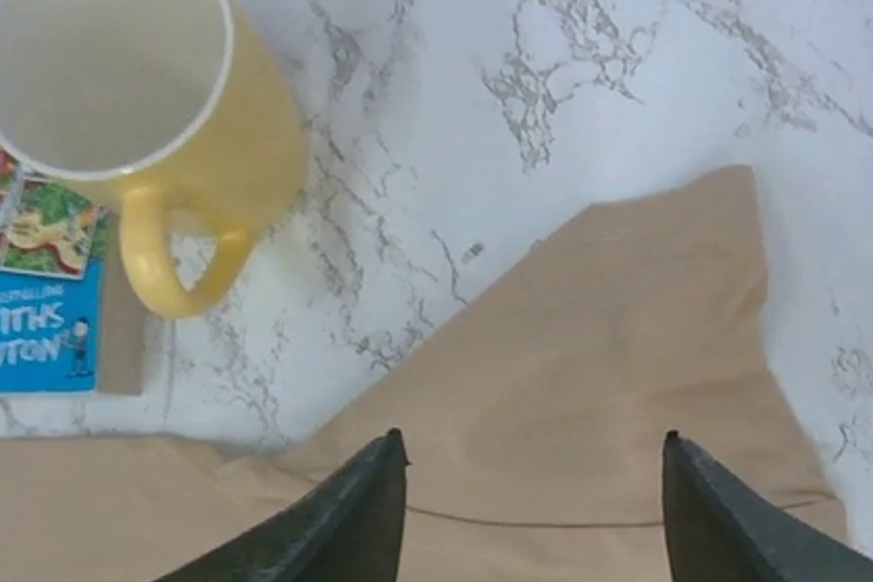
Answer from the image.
To get to the yellow mug, does the book need to travel up or down in the frame?
=> up
Quick one: is the gripper right or left of the yellow mug in the frame?
=> right
What lateral direction should the gripper take to approach the book?
=> left
